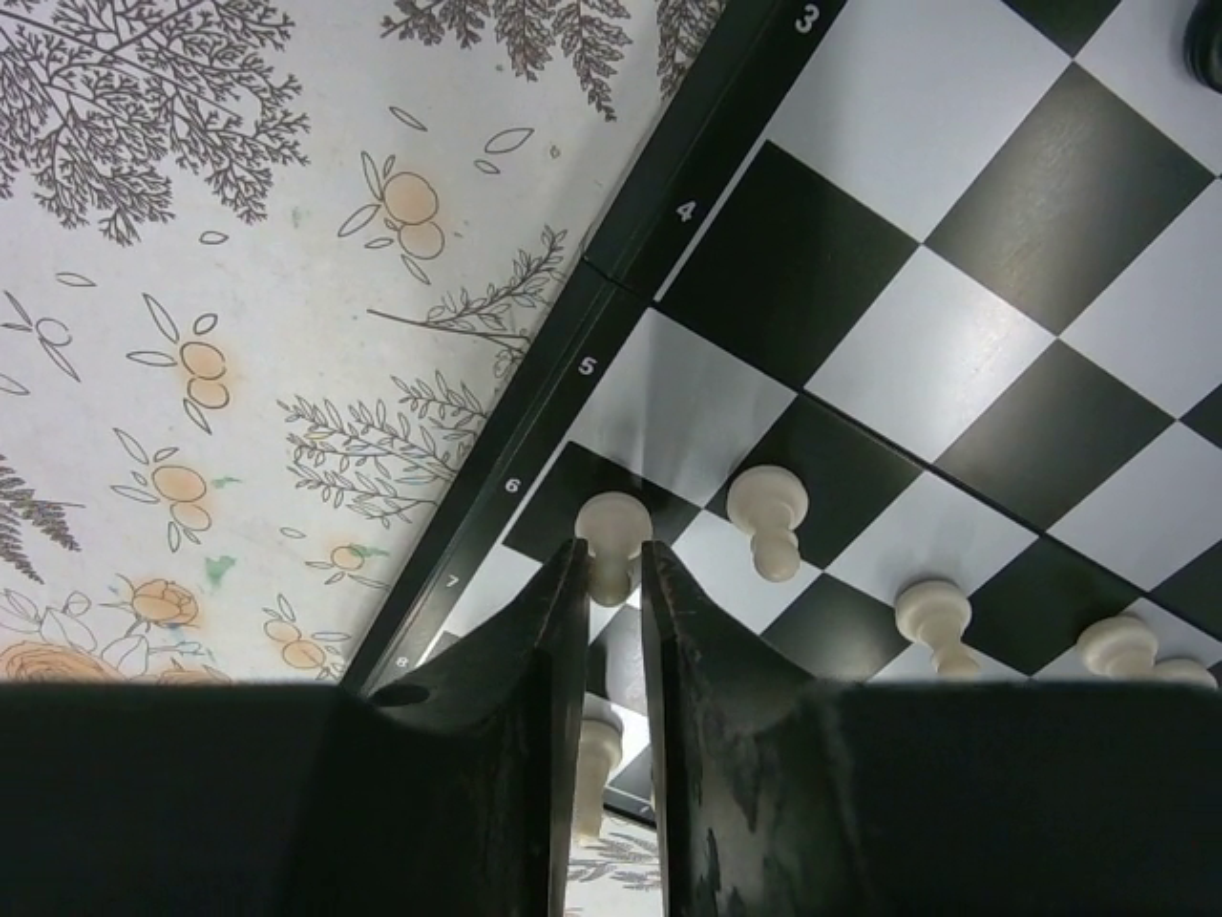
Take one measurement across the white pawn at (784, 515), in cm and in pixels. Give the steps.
Physical size ≈ 1.3 cm
Opposite edges: (748, 534), (808, 504)
Size in pixels = √((808 − 748)² + (534 − 504)²) = 67 px
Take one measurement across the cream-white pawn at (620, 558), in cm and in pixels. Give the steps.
Physical size ≈ 2.1 cm
Opposite edges: (605, 493), (629, 595)
Size in pixels = √((629 − 605)² + (595 − 493)²) = 105 px
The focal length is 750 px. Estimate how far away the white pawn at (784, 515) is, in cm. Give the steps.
Depth = focal length × physical size / size in pixels = 750 × 1.3 / 67 = 14.6 cm
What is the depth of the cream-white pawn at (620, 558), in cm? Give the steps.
Depth = focal length × physical size / size in pixels = 750 × 2.1 / 105 = 15.0 cm
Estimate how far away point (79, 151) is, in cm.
13.7
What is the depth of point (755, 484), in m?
0.147
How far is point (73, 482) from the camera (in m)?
0.180
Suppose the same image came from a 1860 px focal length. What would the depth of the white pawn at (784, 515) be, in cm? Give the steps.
Depth = focal length × physical size / size in pixels = 1860 × 1.3 / 67 = 36.1 cm
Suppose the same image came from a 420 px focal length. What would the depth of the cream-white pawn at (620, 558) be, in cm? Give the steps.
Depth = focal length × physical size / size in pixels = 420 × 2.1 / 105 = 8.4 cm
